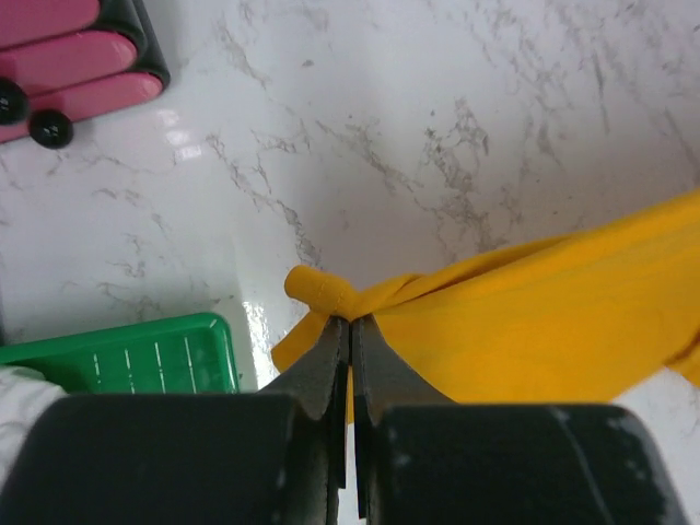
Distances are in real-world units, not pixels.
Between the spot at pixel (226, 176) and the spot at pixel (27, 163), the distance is 0.165 meters.
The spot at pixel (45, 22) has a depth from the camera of 0.236 meters.
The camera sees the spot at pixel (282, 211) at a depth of 0.391 meters.
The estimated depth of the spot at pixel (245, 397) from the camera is 0.034 meters.
